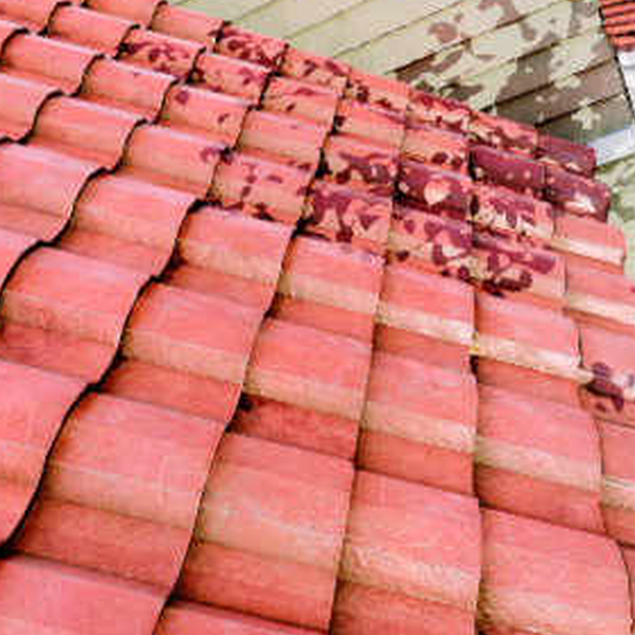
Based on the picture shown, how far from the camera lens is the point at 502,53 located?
4.52 m

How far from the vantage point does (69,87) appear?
3.62m

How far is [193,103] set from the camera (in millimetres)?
3717

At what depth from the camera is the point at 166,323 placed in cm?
258

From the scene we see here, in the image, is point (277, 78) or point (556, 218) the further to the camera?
point (277, 78)

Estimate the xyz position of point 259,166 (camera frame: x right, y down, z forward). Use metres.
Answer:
(-0.27, -0.74, 3.42)

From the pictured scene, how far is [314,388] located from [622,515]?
1182 millimetres

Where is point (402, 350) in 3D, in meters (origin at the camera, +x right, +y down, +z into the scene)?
(0.35, 0.11, 2.92)

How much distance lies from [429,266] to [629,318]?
1017 mm

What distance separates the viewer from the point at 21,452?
83.3 inches

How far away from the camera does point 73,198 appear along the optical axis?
115 inches

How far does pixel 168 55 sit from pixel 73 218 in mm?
1570

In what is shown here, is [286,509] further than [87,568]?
Yes

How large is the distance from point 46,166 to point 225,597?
6.06ft

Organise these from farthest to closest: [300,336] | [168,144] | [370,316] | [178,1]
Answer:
1. [178,1]
2. [168,144]
3. [370,316]
4. [300,336]

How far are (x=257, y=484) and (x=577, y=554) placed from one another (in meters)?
1.01

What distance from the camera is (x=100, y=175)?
3094 mm

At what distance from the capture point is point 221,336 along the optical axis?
2.58m

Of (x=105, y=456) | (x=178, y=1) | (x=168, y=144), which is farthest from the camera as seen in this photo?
(x=178, y=1)

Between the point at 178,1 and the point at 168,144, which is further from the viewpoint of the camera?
the point at 178,1

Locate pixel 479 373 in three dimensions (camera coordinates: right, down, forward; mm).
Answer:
(667, 206, 2960)

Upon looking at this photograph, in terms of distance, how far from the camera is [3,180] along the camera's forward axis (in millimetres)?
2909

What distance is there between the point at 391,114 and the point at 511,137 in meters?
0.89
